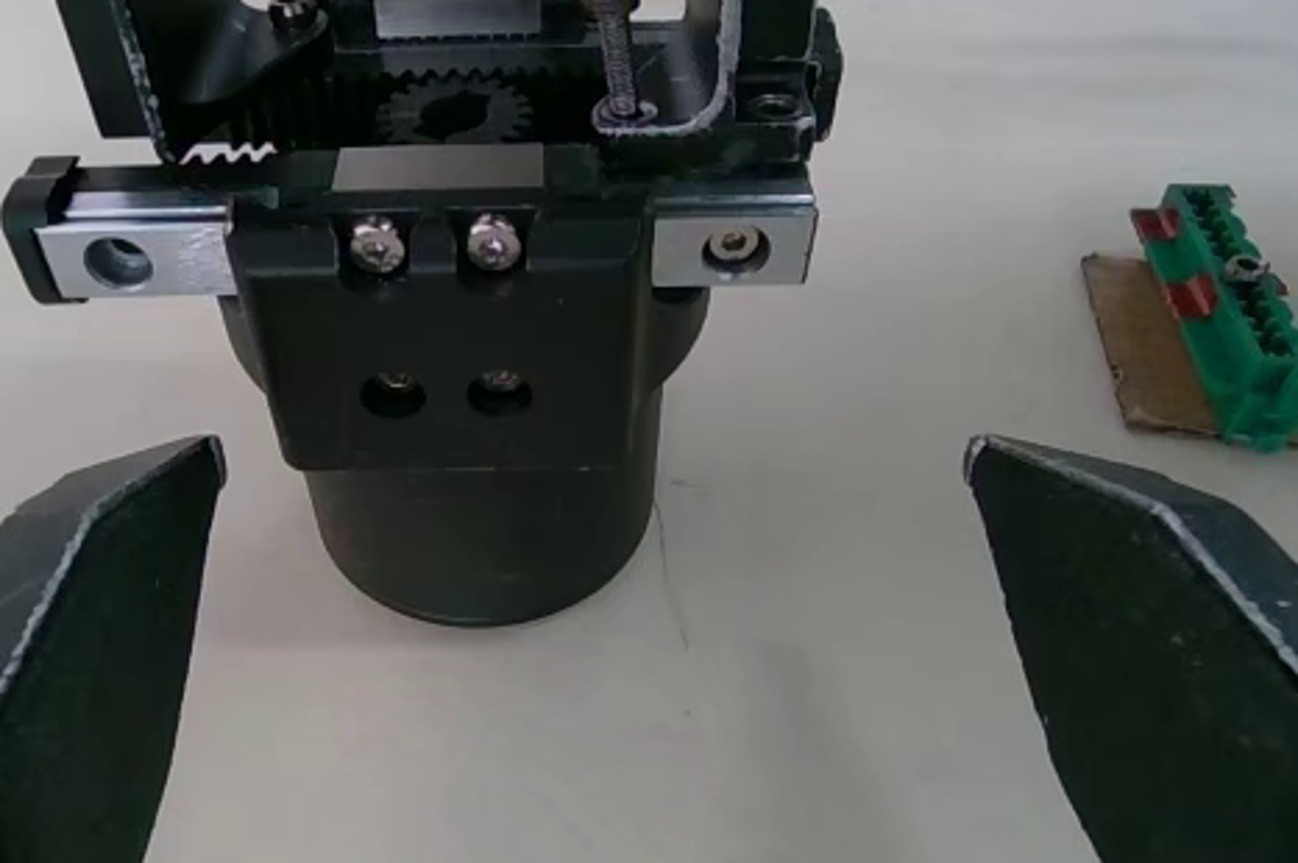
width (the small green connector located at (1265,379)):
0.6in
